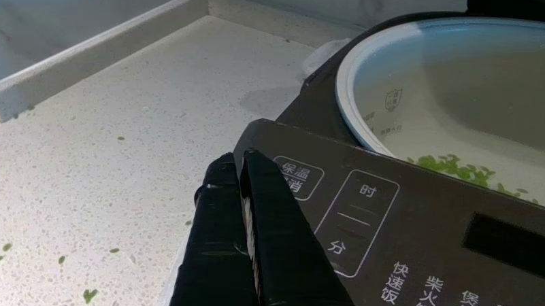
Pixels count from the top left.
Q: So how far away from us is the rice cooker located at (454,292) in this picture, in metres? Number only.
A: 0.145
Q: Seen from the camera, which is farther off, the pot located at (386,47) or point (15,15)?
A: point (15,15)
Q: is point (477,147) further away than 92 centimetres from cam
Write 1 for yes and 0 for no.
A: 0
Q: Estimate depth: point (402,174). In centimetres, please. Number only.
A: 18.3
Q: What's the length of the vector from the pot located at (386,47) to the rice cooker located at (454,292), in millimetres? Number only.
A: 236
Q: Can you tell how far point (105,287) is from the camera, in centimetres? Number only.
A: 35.2
